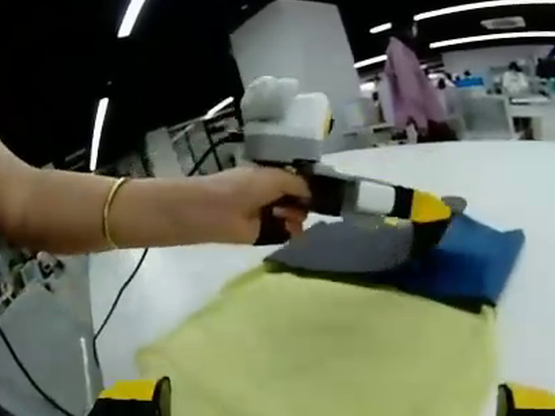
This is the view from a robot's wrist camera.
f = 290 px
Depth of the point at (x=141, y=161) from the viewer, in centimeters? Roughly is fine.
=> 517 centimeters
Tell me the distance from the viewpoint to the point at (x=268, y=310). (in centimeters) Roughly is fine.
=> 31 centimeters
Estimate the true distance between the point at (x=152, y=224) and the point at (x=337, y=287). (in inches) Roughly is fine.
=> 8 inches
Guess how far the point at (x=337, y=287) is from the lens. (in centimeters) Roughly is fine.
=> 31 centimeters
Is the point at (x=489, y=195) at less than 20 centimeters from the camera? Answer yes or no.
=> No
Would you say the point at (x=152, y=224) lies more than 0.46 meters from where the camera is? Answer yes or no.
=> No
